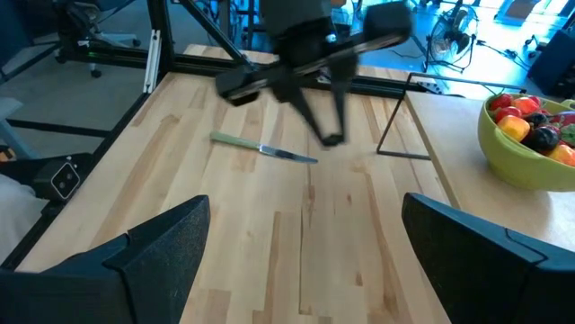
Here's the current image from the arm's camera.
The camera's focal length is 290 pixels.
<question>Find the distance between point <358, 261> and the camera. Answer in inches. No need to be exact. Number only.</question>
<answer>17</answer>
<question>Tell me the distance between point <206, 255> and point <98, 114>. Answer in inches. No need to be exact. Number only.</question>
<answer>75</answer>
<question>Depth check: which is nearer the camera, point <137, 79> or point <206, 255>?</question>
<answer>point <206, 255></answer>
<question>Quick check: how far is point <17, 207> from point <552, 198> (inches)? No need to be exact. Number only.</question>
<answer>29</answer>
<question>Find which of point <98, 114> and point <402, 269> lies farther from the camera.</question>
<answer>point <98, 114></answer>
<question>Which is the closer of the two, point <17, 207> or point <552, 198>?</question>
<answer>point <552, 198></answer>
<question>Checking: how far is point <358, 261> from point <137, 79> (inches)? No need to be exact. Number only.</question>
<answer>92</answer>
